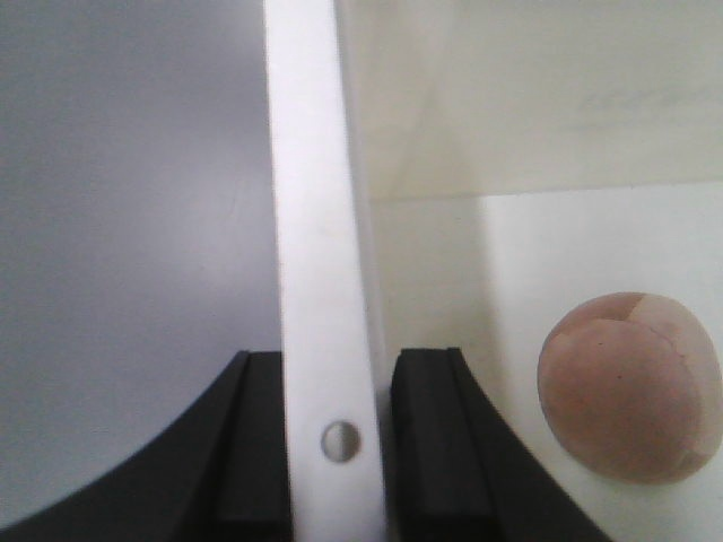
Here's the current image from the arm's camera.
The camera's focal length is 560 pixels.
[INFO] pixel (313, 248) vs pixel (458, 128) farther: pixel (458, 128)
[INFO] camera proximity pixel (602, 413) vs pixel (324, 80): pixel (324, 80)
[INFO] measured depth of pixel (342, 62) (cm): 10.6
[INFO] closer one (pixel (360, 233), pixel (633, 429)): pixel (360, 233)
[INFO] 3D distance between pixel (633, 429) and pixel (602, 413) (cm): 1.4
[INFO] 3D distance between pixel (458, 128) and pixel (342, 62) (cm): 16.2
[INFO] spatial distance pixel (313, 248) to pixel (324, 80) (cm): 3.2
